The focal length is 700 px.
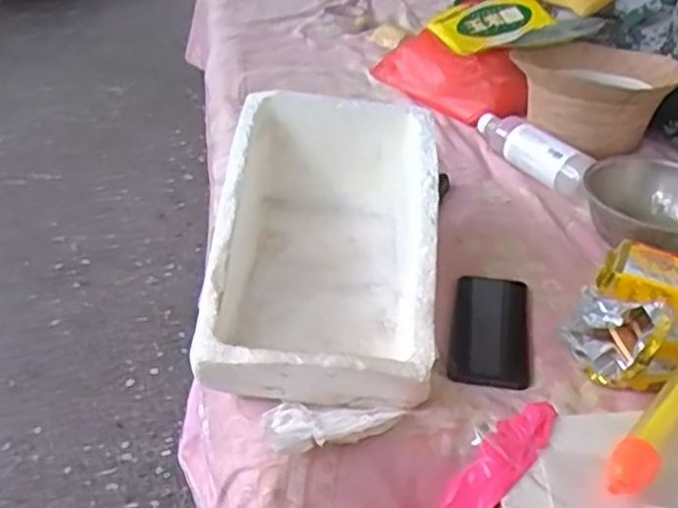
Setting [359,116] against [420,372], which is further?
[359,116]

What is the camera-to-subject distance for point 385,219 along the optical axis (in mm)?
873

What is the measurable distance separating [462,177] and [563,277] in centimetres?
24.8

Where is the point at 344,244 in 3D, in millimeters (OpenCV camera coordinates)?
(6, -11, 806)

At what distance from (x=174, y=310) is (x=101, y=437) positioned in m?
0.339

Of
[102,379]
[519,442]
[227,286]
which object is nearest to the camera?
[519,442]

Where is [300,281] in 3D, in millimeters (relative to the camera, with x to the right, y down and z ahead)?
(-42, 29, 747)

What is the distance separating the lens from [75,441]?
1091 millimetres

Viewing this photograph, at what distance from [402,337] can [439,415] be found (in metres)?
0.094

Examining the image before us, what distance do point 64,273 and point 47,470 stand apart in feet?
1.637

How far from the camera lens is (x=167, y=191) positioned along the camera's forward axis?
1.675 m

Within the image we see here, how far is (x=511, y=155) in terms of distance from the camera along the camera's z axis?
1.023 metres

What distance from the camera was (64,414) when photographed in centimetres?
114.0

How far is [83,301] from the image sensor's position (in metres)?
1.373

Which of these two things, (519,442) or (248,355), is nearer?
(519,442)

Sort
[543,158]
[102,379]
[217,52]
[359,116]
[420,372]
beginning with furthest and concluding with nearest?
[217,52]
[102,379]
[543,158]
[359,116]
[420,372]

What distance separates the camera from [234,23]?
4.840ft

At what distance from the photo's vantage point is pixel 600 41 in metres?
1.202

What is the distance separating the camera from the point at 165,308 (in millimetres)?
1379

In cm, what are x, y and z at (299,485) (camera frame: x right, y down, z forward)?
(-3.2, 18.9, 56.9)

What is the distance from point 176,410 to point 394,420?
65.0 centimetres

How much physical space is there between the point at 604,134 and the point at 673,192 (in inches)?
5.42

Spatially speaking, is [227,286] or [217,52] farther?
[217,52]
